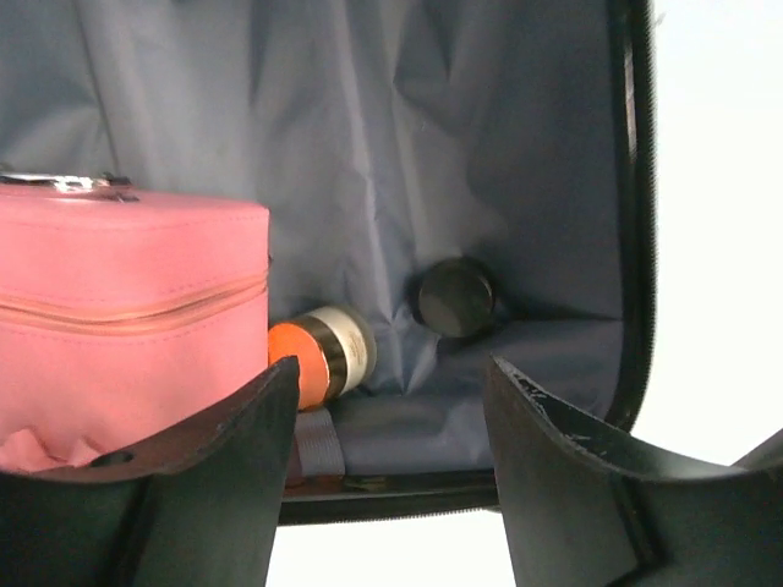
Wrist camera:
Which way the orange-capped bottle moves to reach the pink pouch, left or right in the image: left.
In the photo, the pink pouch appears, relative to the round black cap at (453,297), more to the left.
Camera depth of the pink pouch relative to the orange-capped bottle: closer.
